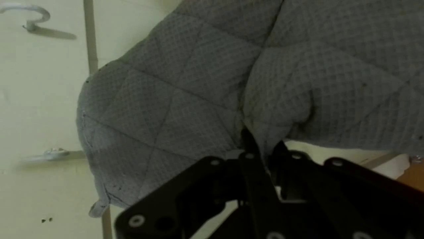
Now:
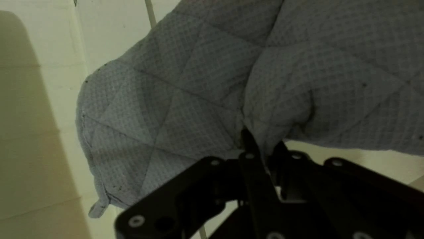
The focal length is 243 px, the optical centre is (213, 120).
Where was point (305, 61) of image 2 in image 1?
moved
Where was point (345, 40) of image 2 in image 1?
moved
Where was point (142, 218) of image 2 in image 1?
on the gripper
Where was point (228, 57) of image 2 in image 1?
moved
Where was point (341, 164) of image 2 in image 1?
on the gripper
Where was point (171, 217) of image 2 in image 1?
on the gripper
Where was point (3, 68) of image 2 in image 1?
out of view
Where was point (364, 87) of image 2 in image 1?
moved
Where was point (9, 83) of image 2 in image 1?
out of view
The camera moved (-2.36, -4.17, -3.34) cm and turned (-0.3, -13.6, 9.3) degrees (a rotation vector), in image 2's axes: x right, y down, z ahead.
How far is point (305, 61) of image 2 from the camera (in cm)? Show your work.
Same point in image 1: it moved, so can't triangulate
Depth ≈ 12.1 cm
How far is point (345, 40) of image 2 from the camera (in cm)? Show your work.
Same point in image 1: it moved, so can't triangulate
Depth ≈ 11.6 cm
